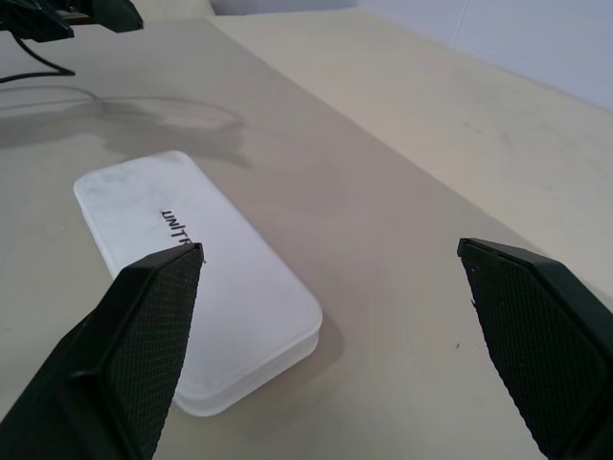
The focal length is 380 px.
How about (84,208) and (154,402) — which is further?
(84,208)

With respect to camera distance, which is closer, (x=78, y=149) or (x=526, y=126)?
(x=78, y=149)

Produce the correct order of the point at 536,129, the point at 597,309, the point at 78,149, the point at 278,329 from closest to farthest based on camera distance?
the point at 597,309
the point at 278,329
the point at 78,149
the point at 536,129

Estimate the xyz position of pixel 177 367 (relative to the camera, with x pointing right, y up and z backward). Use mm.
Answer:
(-27, -30, -82)

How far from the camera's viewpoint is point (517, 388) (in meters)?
0.07

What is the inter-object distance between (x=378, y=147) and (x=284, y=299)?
25.3cm

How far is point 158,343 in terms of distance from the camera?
0.07 m

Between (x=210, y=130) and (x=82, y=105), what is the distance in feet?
0.46

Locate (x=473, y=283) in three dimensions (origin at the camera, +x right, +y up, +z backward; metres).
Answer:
(0.044, -0.014, -0.095)

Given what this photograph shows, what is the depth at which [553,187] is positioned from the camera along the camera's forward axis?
0.37 metres

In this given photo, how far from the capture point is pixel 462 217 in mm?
317

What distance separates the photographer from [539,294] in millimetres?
69

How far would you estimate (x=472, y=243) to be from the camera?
0.10 meters

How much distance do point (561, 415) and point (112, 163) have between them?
0.34 m

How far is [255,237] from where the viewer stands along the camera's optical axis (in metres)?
0.23

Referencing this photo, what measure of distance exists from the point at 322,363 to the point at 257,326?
0.04 meters

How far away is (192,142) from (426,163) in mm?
232

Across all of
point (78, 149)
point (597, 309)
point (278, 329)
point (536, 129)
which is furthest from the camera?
point (536, 129)

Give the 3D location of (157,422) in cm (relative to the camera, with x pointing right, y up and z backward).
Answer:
(-2.7, -3.6, -7.0)

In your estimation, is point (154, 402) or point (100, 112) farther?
point (100, 112)

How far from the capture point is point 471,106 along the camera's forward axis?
51.1 cm

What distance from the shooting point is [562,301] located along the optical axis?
65 mm

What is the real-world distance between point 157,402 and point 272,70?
52.9 cm
